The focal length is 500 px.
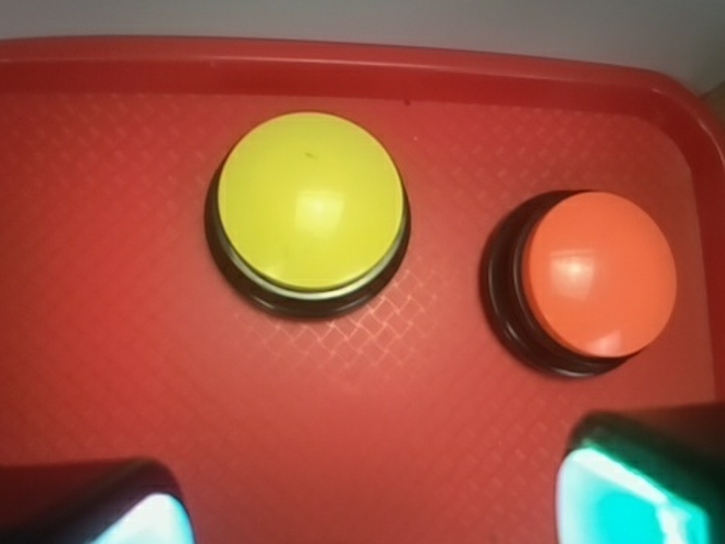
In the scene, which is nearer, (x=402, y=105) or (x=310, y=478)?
(x=310, y=478)

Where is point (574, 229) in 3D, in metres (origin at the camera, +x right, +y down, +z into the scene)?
(0.086, -0.018, 0.202)

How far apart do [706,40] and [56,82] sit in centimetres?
29.2

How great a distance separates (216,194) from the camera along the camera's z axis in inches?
7.56

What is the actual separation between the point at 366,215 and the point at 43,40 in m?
0.16

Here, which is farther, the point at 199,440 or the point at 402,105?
the point at 402,105

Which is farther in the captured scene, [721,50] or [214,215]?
[721,50]

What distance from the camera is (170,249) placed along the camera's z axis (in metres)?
0.21

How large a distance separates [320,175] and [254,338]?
0.07 meters

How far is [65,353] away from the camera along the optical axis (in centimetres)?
20.1

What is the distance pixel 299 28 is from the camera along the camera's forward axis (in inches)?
8.54

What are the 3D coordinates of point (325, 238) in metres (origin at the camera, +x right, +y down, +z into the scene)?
(-0.014, -0.012, 0.187)

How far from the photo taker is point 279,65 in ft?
0.73

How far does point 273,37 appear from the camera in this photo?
222 millimetres

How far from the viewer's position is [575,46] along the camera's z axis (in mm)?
229

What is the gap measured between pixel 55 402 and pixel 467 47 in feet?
0.77

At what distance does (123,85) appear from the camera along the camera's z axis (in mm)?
223

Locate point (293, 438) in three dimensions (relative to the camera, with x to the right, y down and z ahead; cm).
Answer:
(-2.9, 6.9, 20.6)

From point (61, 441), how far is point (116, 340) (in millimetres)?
46

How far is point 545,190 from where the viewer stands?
24.2 cm

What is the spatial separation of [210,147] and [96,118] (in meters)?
0.05
